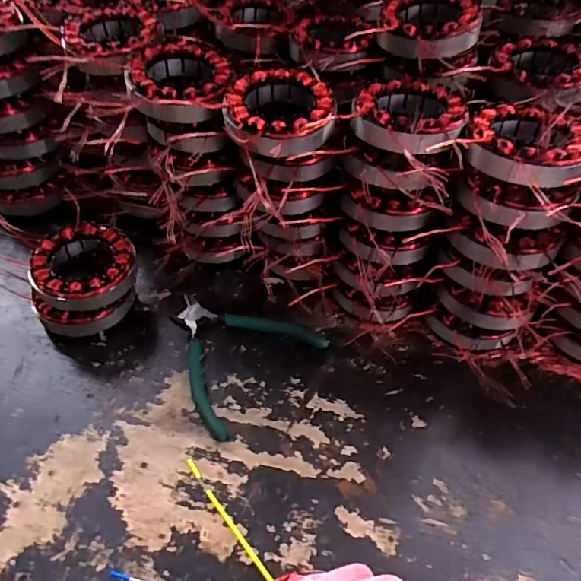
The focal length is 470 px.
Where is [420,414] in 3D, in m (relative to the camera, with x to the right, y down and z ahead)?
(0.108, 0.103, 0.392)

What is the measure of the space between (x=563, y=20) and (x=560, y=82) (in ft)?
0.489

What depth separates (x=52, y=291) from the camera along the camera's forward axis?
0.391 metres

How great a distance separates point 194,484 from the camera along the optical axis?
34.7cm

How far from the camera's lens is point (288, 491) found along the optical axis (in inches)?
13.68

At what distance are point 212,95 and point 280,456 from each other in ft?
0.943

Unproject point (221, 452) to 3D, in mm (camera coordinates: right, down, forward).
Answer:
(-53, 125, 365)

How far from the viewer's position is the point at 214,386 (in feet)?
1.325

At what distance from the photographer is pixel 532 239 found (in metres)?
0.350

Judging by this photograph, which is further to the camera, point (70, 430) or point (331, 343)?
point (331, 343)

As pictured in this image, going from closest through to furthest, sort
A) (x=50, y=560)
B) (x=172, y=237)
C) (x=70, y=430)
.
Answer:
(x=50, y=560)
(x=70, y=430)
(x=172, y=237)

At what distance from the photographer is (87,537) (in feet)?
1.054

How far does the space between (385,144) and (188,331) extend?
0.776ft

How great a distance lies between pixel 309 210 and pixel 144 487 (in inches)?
10.13

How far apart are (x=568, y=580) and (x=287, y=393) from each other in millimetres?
232

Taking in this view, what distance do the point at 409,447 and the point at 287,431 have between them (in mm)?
98

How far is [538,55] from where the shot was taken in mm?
441

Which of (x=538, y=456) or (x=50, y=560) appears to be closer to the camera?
(x=50, y=560)

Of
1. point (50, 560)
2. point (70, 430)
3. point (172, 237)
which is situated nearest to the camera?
point (50, 560)

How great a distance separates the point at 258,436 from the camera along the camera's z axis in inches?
14.80

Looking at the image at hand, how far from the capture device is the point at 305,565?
31.5 cm

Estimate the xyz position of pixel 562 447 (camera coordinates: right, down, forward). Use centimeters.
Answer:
(21.7, 12.5, 37.6)

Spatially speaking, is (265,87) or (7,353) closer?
(265,87)
